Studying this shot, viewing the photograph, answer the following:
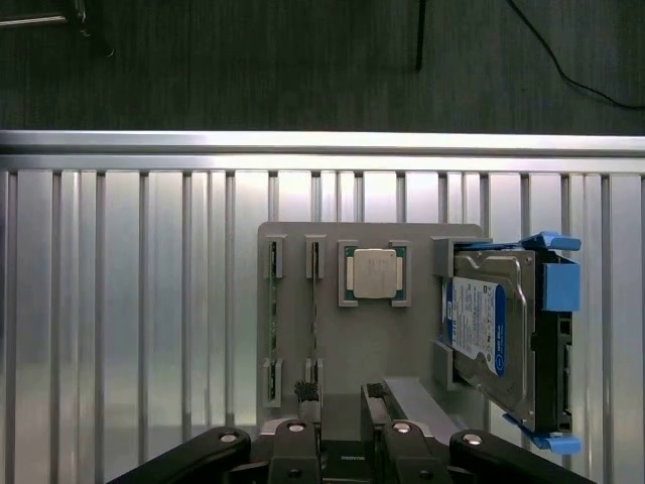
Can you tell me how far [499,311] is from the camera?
0.834ft

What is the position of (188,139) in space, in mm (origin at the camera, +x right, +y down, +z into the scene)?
(-123, -99, 366)

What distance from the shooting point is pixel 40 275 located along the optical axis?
1.179 feet

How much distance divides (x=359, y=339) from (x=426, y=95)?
42.68 inches

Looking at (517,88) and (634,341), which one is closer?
(634,341)

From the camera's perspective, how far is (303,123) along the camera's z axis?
121.5 cm

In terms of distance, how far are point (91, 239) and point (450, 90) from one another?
1.19 meters

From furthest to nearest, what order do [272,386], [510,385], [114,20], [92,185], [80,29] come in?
[114,20], [80,29], [92,185], [272,386], [510,385]

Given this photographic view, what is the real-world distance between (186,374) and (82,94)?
117.0 cm

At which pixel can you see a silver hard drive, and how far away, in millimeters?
(494, 339), 260 millimeters

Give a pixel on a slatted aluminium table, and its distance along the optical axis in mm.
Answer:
(122,303), 362 mm

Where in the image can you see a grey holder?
(403, 343)

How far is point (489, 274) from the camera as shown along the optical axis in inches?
10.54

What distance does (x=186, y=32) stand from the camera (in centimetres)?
121.2

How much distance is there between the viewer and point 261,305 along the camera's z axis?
361 mm

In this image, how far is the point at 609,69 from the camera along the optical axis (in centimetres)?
128.1

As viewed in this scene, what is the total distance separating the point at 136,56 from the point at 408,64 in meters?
0.84

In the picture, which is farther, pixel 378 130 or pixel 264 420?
pixel 378 130

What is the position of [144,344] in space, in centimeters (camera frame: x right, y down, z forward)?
(-16.3, 9.0, 36.3)

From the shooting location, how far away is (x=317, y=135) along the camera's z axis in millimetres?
372

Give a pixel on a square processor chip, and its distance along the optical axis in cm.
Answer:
[373, 272], 34.9 cm
